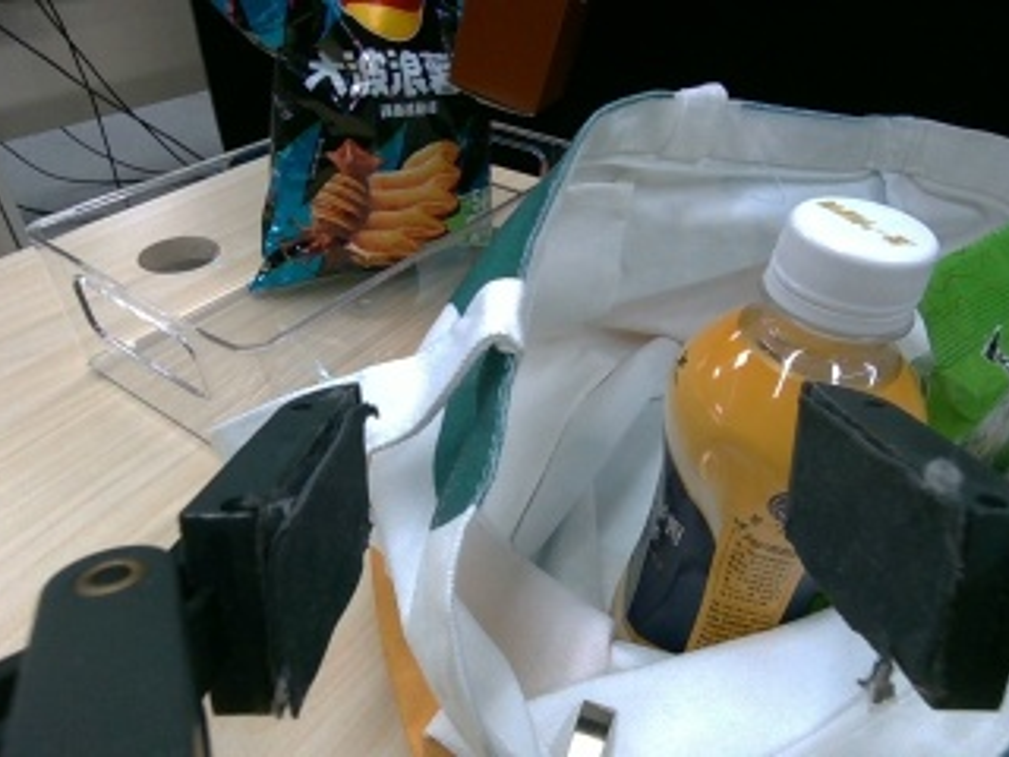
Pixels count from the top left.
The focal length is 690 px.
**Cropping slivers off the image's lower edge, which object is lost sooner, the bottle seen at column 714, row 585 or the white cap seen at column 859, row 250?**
the bottle

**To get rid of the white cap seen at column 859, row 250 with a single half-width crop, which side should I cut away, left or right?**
right

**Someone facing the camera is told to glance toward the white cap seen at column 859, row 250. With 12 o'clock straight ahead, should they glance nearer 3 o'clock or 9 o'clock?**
9 o'clock

